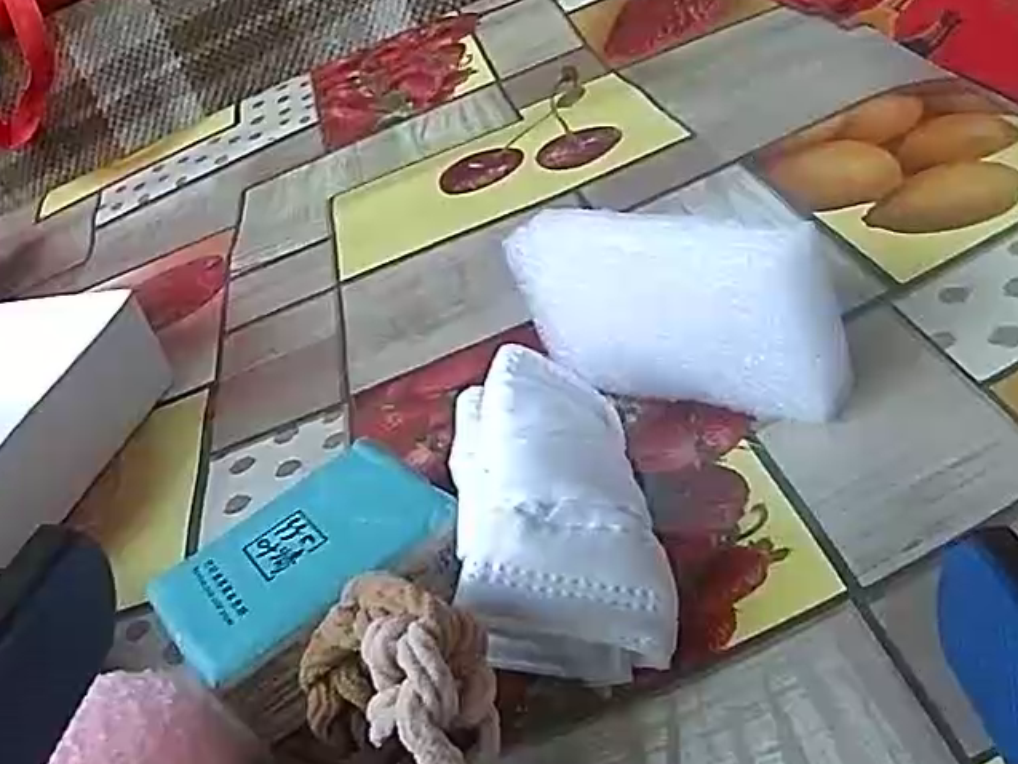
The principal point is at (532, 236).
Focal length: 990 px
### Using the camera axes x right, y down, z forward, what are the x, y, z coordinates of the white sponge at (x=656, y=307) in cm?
(3.2, 1.6, 24.5)

